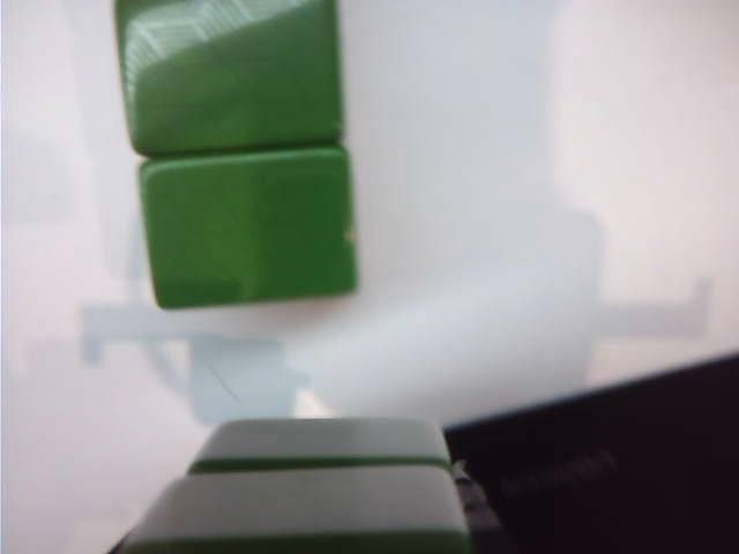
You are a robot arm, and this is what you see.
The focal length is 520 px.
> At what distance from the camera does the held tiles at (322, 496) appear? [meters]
Estimated at 0.072 meters.
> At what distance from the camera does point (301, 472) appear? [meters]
Estimated at 0.078 meters.
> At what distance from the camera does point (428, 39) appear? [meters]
Estimated at 0.147 meters.
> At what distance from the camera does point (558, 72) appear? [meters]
Estimated at 0.149 meters.
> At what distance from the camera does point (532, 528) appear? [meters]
Estimated at 0.166 meters.
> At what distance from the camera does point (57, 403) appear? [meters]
Estimated at 0.160 meters.
